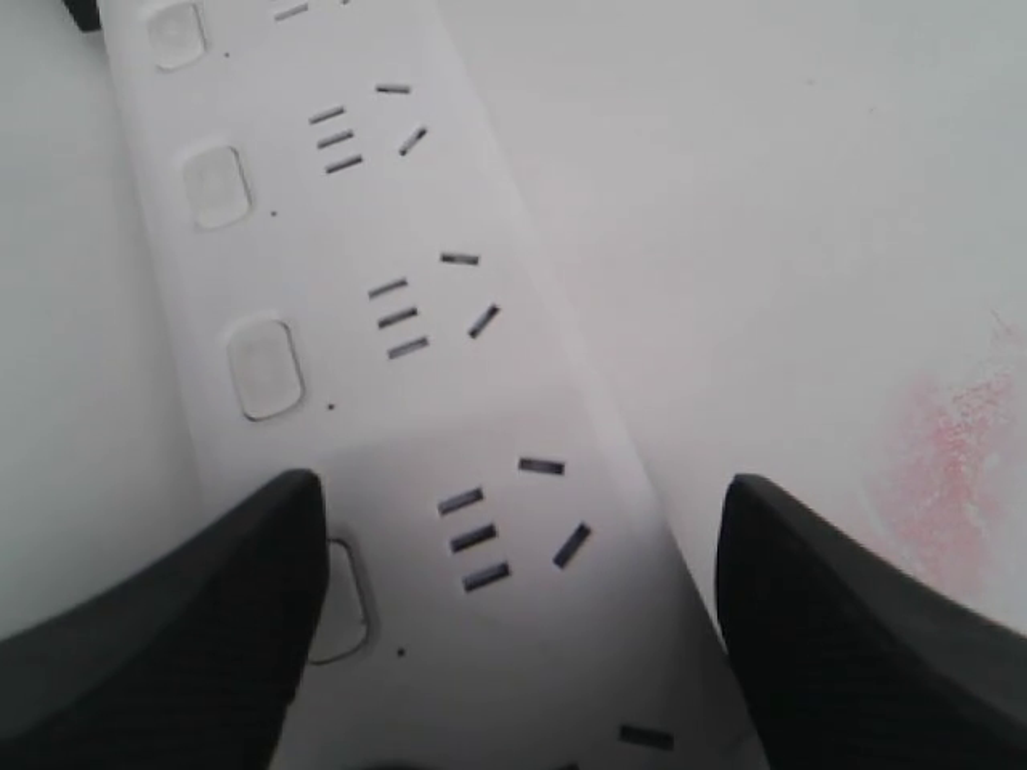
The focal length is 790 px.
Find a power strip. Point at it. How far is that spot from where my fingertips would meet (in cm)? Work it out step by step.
Where the fingertips would meet: pixel (522, 572), depth ≈ 12.0 cm
Power strip: pixel (373, 336), depth ≈ 13.7 cm
Ahead = object depth - fingertip depth = 13.7 - 12.0 = 1.7 cm
Right of the fingertips ≈ -2.6 cm
Down from the fingertips ≈ -3.6 cm
Total distance = √(ahead² + right² + down²) = √(1.7² + (-2.6)² + (-3.6)²) = 4.8 cm
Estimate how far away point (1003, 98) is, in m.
0.172
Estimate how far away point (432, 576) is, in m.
0.121
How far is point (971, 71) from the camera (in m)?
0.174
